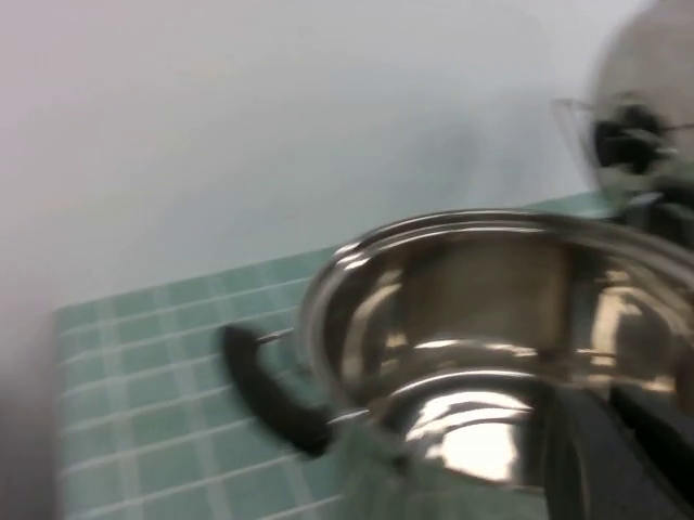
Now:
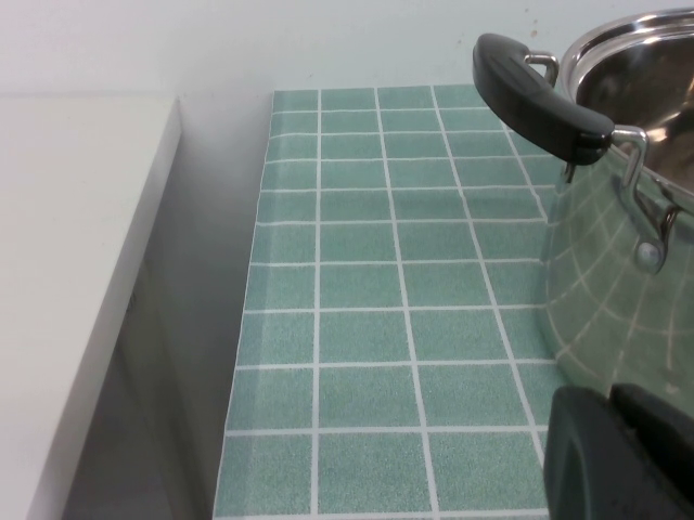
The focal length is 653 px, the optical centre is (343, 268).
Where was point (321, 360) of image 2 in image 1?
out of view
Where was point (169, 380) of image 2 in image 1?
out of view
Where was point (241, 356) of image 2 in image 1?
out of view
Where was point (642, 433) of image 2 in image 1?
on the gripper
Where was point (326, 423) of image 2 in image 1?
out of view
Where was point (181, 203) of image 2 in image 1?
out of view
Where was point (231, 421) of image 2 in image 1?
out of view
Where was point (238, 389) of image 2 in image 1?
out of view
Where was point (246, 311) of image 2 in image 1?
out of view
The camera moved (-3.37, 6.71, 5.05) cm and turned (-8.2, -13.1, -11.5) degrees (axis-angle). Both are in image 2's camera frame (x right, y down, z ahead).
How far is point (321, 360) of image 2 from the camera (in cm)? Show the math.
Same point in image 1: out of view, so can't triangulate
Depth ≈ 32.2 cm
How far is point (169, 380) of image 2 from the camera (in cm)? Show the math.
Same point in image 1: out of view, so can't triangulate
Depth ≈ 71.9 cm
